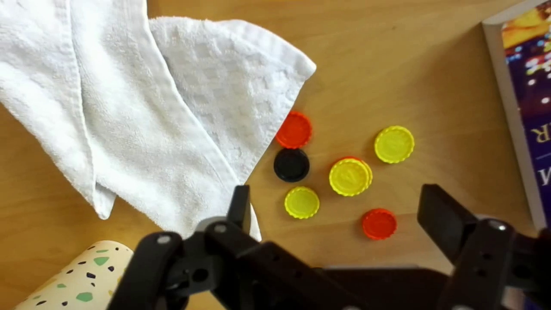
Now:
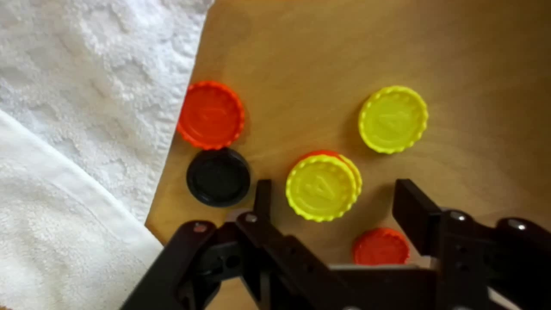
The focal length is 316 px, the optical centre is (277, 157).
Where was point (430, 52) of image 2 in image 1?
[418, 110]
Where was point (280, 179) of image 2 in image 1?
[326, 169]
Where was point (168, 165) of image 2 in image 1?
[264, 154]
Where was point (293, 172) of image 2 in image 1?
[335, 166]
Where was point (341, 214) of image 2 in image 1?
[358, 193]
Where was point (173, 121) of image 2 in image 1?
[275, 131]
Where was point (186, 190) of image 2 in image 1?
[271, 170]
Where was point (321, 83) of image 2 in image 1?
[356, 119]
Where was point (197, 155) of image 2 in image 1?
[281, 151]
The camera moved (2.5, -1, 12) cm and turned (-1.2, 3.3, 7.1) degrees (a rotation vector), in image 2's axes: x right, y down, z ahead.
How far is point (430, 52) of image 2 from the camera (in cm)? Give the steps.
Match in image 1: (418, 110)
Lens distortion: small
Corrected for the turn = (418, 110) rotated by (1.2, -3.3, -7.1) degrees = (390, 89)
Disparity in x = 390 − 430 = -40 px
Pixels from centre = 390 − 277 = 113 px
Depth = (focal length × move right − pixels from centre × move ahead) / disparity = (316 × 2.5 − 113 × 12) / (-40) = (790 − 1356) / (-40) = -566 / (-40) = 14.2 cm
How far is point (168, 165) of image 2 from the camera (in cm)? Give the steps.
Match in image 1: (264, 154)
Lens distortion: small
Corrected for the turn = (264, 154) rotated by (1.2, -3.3, -7.1) degrees = (245, 150)
Disparity in x = 245 − 168 = 77 px
Pixels from centre = 245 − 277 = -32 px
Depth = (focal length × move right − pixels from centre × move ahead) / disparity = (316 × 2.5 − (-32) × 12) / 77 = (790 − (-384)) / 77 = 1174 / 77 = 15.2 cm
